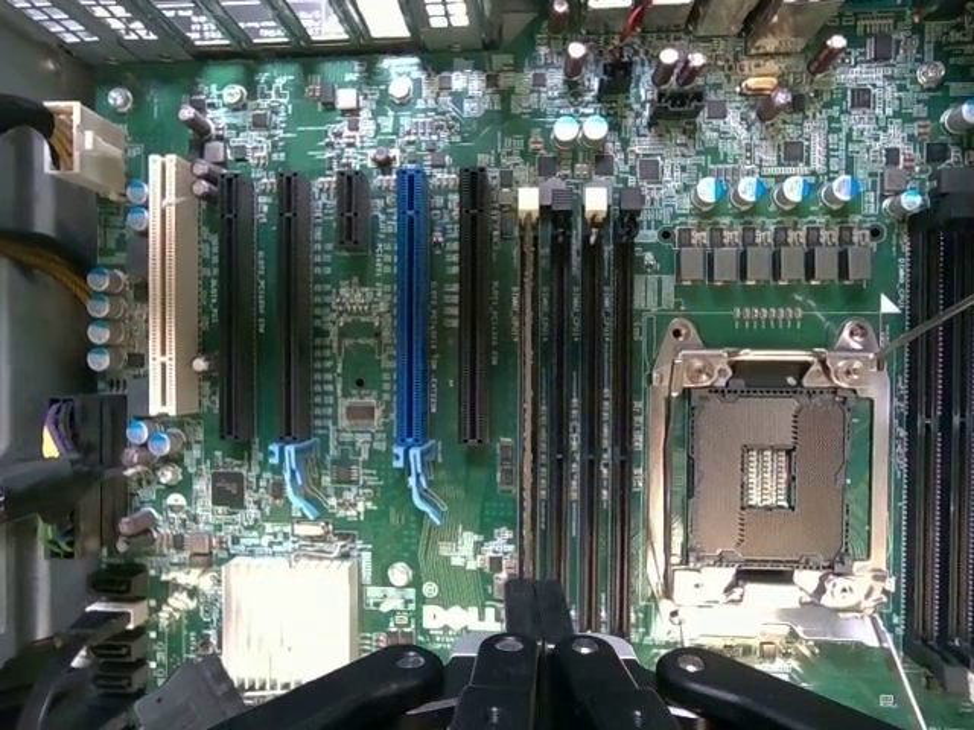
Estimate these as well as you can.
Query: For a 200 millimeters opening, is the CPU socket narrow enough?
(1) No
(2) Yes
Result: 2
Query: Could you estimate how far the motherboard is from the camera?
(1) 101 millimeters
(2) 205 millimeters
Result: 2
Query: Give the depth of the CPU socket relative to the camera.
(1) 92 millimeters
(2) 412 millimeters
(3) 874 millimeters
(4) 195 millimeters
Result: 4
